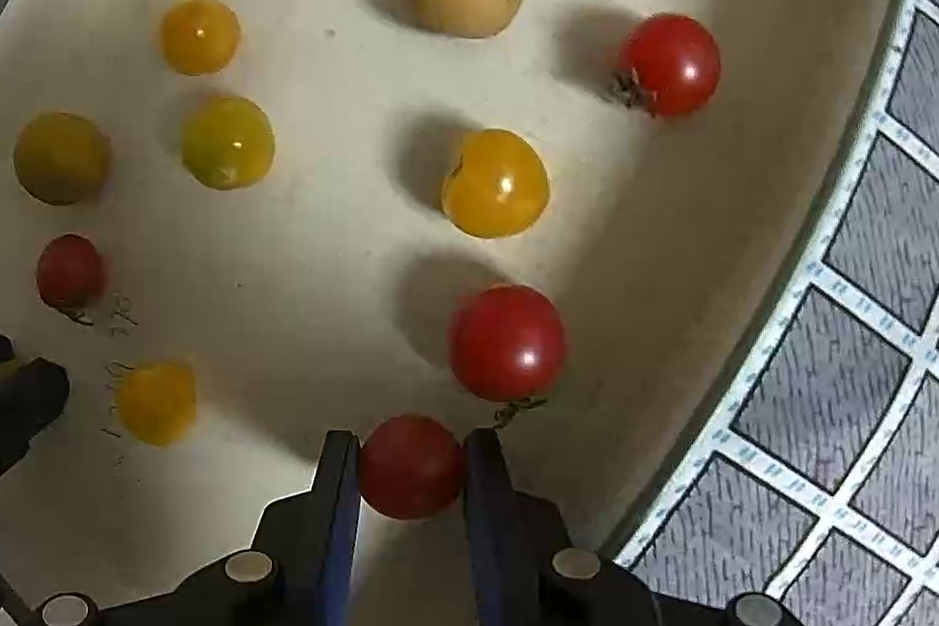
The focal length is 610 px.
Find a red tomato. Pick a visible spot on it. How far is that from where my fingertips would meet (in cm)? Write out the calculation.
Where the fingertips would meet: at (412, 466), depth ≈ 12.9 cm
Red tomato: at (410, 466), depth ≈ 11.0 cm
Forward = object depth − fingertip depth = 11.0 − 12.9 = -1.9 cm
Right of the fingertips ≈ 0.0 cm
Down from the fingertips ≈ -0.5 cm
Distance = √(forward² + right² + down²) = √((-1.9)² + 0.0² + (-0.5)²) = 2.0 cm
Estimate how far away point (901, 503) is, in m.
0.104
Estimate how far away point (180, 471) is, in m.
0.145
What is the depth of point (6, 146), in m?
0.167
